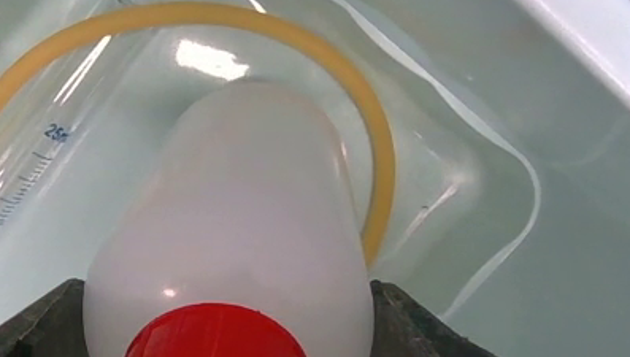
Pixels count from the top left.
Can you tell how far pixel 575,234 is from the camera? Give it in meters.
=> Around 0.188 m
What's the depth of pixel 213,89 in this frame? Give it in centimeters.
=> Around 24.6 cm
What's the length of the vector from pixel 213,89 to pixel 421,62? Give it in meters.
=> Around 0.078 m
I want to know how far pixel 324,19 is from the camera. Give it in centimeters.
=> Around 23.1 cm
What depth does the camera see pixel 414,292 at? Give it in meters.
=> Around 0.252 m
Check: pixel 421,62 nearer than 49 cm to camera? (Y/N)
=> Y
